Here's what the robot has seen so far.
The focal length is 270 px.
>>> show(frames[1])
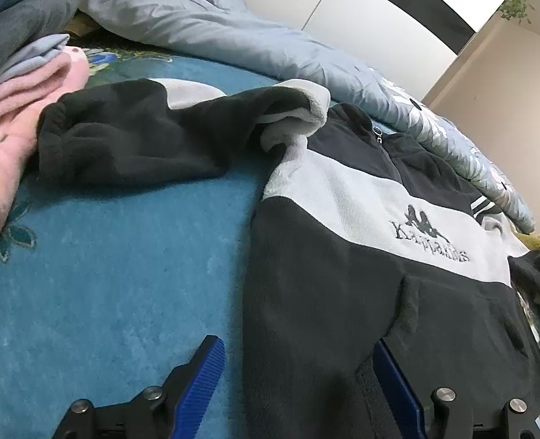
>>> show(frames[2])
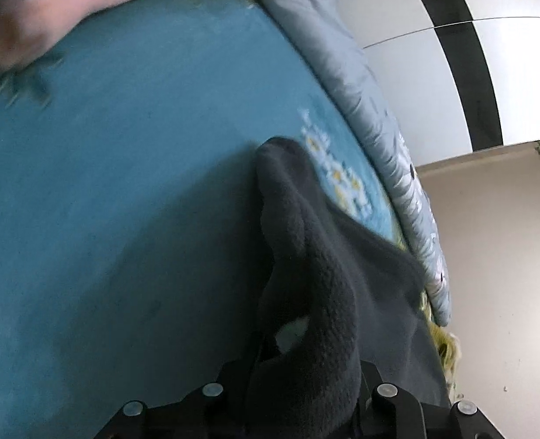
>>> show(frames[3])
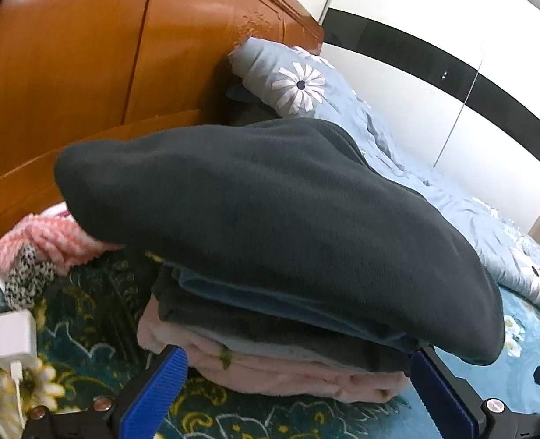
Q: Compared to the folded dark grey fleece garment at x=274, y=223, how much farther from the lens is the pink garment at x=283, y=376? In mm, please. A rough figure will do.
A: 72 mm
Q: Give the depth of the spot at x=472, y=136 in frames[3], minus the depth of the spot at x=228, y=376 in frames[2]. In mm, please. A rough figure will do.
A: 1295 mm
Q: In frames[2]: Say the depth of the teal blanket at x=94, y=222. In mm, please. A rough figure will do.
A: 109 mm
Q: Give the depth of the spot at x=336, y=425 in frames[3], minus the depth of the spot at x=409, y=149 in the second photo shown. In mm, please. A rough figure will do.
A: -1605 mm
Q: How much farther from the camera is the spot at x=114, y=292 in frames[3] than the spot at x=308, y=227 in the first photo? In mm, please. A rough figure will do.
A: 96 mm
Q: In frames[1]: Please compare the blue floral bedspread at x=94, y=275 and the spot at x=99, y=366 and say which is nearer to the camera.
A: The spot at x=99, y=366
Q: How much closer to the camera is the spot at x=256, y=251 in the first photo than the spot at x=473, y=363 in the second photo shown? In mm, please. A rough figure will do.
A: 1325 mm
